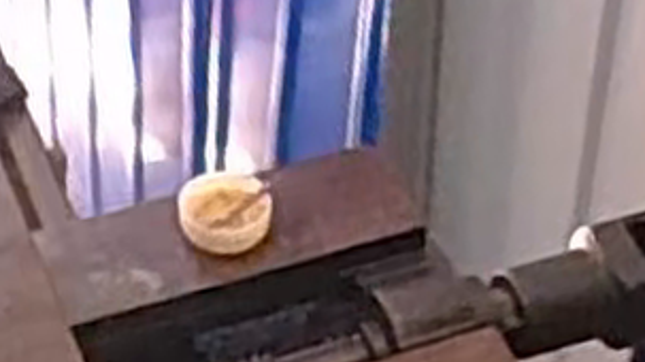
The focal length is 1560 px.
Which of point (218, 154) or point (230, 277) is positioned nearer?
point (230, 277)

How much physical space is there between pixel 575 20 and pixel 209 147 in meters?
1.114

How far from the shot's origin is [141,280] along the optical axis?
54.1 centimetres

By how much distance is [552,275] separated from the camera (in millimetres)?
572

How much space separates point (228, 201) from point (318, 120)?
5.389ft

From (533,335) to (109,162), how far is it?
1.706m

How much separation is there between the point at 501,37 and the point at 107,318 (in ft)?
2.555

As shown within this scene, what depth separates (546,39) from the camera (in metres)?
1.215

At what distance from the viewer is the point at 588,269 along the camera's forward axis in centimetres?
57.0

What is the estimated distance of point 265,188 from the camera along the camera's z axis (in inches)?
22.00

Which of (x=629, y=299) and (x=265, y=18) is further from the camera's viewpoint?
(x=265, y=18)

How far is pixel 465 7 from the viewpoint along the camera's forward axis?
4.225 ft

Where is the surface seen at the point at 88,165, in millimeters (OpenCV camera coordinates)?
(-334, -23, 2221)

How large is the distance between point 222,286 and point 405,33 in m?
0.834

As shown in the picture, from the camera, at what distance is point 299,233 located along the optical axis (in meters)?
0.555

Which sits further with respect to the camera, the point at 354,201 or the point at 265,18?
the point at 265,18

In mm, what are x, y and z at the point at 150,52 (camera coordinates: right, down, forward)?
(-240, -179, 2181)

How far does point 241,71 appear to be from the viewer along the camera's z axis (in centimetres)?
221.4

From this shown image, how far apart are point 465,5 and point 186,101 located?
98.5 cm

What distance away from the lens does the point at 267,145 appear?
7.339ft

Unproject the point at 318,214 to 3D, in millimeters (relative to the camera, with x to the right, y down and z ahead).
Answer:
(-2, 12, 560)
